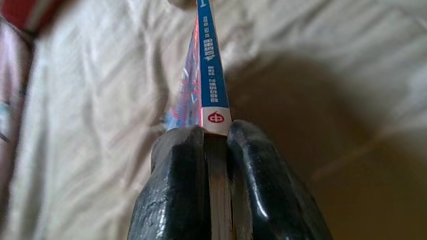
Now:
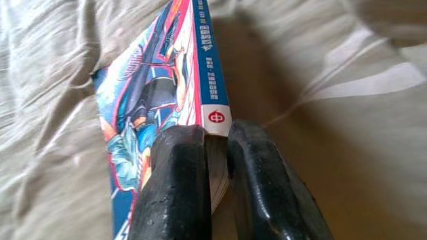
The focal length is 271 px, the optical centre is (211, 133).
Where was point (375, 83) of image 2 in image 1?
out of view
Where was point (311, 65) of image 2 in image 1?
[389, 92]
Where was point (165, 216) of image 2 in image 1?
on the gripper
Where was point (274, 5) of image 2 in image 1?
[338, 32]
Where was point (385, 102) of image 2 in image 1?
out of view
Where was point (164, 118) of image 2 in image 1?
hidden
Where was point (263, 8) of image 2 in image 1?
[327, 37]
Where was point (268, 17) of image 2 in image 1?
[333, 46]
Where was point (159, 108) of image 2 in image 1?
hidden
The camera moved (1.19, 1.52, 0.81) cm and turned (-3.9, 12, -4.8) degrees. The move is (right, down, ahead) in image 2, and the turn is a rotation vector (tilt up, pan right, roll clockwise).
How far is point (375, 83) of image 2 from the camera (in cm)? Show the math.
In image 1: out of view, so can't triangulate
Depth ≈ 14.9 cm
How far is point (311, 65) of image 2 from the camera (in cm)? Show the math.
In image 1: (389, 92)
Lens distortion: small
Corrected for the turn = (389, 92) rotated by (3.9, -12, 4.8) degrees = (321, 90)
Disparity in y = 90 − 65 = 25 px
Pixels from centre = 90 − 133 = -43 px
Depth = (focal length × move down − pixels from centre × move ahead) ÷ disparity = (271 × 1.52 − (-43) × 0.81) ÷ 25 = (411.92 − (-34.83)) ÷ 25 = 446.75 ÷ 25 = 17.9 cm
